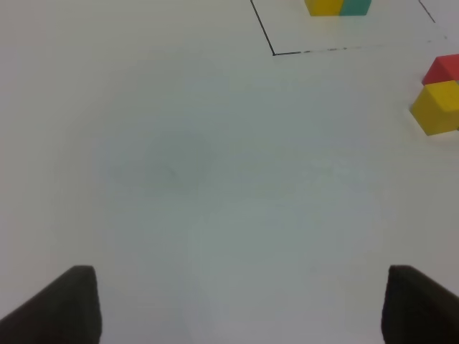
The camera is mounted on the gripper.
To grab the yellow block at (435, 107), do I steer left or right?
Answer: right
How far would my fingertips travel in a straight line to get to the red block at (443, 69), in millimeters? Just the number.
Answer: 431
How deep is the yellow block at (435, 107) relative to the fingertips, in the gripper's pointing direction, in millimeters? Just the number.
Answer: 327
